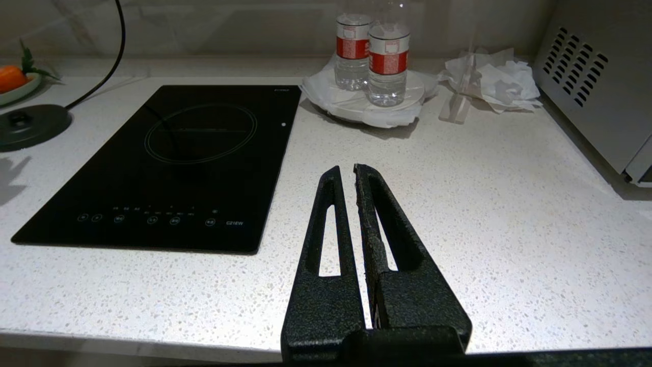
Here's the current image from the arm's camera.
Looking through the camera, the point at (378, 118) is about 51 centimeters away.
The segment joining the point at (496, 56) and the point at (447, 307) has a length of 72 centimeters.
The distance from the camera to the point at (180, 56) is 72 centimeters.
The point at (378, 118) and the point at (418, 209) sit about 17 centimeters from each other.
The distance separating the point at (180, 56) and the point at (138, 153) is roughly 31 centimeters.
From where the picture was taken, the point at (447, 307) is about 7 centimeters away.
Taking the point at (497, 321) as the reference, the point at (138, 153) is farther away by 20 centimeters.
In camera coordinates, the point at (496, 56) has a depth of 65 centimeters.
